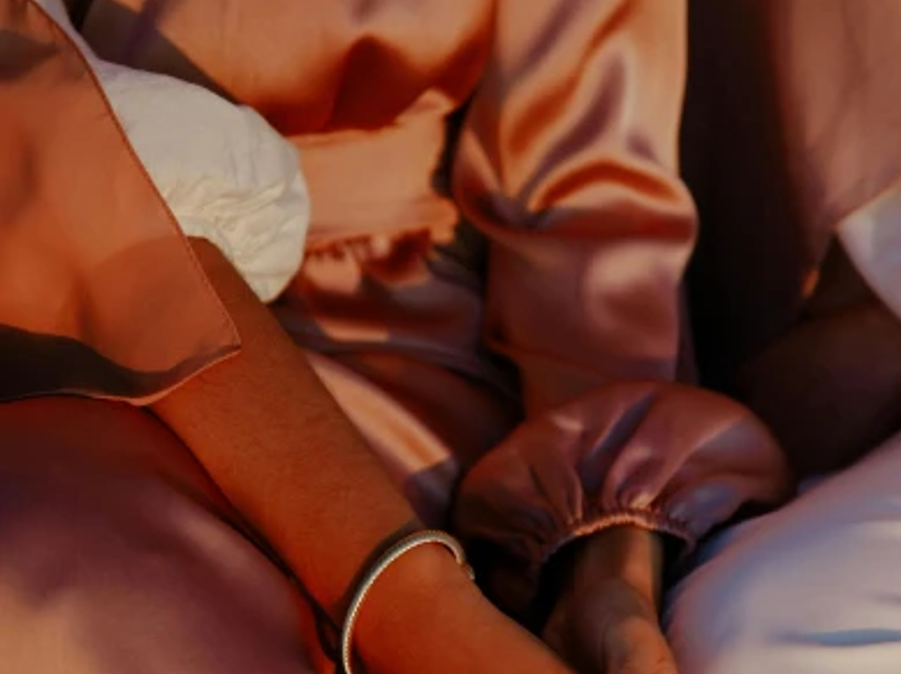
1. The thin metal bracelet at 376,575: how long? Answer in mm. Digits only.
67
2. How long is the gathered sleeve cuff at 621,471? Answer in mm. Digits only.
142
